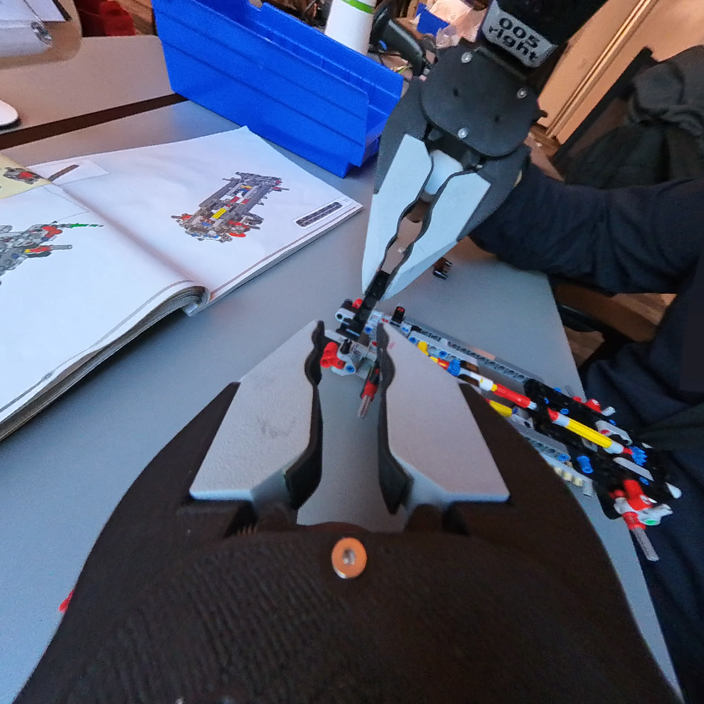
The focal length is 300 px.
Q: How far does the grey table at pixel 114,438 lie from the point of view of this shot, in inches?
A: It's about 6.1in away.
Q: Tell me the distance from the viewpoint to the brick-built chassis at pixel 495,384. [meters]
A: Depth: 0.199m.
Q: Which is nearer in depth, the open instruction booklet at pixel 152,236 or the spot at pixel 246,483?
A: The spot at pixel 246,483 is nearer the lens.
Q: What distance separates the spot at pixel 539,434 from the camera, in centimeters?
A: I'd say 17.8cm.
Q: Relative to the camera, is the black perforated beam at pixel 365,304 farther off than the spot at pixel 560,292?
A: nope
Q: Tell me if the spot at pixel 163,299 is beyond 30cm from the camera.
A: nope
